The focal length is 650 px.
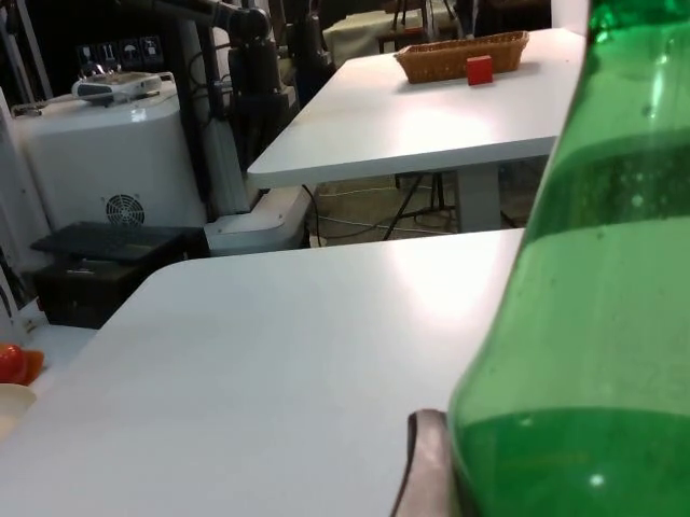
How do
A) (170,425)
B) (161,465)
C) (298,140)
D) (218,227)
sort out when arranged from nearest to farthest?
(161,465)
(170,425)
(298,140)
(218,227)

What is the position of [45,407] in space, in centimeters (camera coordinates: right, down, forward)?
(-20.5, 9.0, 45.6)

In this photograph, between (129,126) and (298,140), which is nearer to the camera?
(298,140)

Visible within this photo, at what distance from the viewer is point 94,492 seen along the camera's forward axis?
36.5cm

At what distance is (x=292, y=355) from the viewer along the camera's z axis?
463 mm

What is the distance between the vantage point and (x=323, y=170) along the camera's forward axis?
923 millimetres

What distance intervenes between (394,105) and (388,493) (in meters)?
1.026

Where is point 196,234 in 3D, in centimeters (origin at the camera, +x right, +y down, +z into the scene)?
(-29.9, -8.8, 133.7)

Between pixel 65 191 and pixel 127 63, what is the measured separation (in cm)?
126.7

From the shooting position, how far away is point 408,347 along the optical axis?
0.448m

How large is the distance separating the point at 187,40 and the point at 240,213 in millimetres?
417

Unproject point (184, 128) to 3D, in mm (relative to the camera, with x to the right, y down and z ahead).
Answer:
(-346, -324, 1436)

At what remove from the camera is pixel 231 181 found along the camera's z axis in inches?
60.08

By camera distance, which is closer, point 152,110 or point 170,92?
point 152,110

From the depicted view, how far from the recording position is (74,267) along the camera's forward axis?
1.244m

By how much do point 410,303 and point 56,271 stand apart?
0.943 metres

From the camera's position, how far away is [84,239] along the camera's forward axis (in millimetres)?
1358

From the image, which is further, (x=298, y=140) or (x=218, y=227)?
(x=218, y=227)

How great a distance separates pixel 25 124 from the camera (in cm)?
142.7

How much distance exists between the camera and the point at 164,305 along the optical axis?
0.579 metres

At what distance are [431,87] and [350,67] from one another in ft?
1.906

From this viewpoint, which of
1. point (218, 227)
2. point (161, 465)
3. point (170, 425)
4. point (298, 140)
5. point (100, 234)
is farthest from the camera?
point (218, 227)

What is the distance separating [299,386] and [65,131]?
118.8cm
